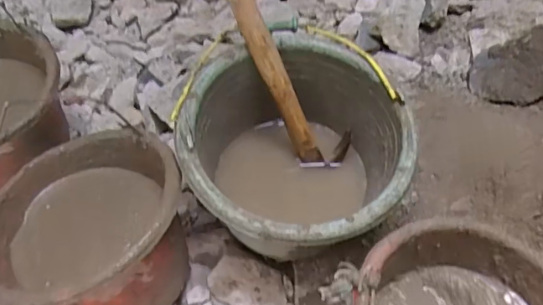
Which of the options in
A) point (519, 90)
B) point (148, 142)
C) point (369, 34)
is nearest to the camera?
point (148, 142)

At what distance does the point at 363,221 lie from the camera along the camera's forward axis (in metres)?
0.52

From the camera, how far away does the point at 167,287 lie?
23.38 inches

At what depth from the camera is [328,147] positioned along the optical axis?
0.74 meters

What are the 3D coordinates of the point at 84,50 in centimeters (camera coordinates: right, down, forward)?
(-37.1, -20.2, 98.3)

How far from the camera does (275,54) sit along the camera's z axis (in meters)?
0.65

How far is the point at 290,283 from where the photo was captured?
0.68 m

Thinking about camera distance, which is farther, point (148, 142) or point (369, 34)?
point (369, 34)

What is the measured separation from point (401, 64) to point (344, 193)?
371 millimetres

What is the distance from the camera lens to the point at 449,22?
1.04 meters

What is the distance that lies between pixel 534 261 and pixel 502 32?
0.63m

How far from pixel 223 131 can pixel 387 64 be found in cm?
38.3

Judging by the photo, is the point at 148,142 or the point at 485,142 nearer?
the point at 148,142

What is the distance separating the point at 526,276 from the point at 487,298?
0.05 m

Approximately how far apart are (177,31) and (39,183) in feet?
1.60

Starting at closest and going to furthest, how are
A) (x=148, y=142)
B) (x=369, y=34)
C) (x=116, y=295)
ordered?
1. (x=116, y=295)
2. (x=148, y=142)
3. (x=369, y=34)

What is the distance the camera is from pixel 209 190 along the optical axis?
20.75 inches

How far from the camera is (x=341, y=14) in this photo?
3.425 ft

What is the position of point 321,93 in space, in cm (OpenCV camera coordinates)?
(7.0, -8.3, 70.3)

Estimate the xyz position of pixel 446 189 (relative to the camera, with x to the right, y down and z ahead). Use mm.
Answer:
(250, 53, 718)

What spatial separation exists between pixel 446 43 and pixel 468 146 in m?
0.35

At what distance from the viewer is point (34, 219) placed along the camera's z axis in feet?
2.02

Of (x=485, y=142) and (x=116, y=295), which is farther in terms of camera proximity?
(x=485, y=142)
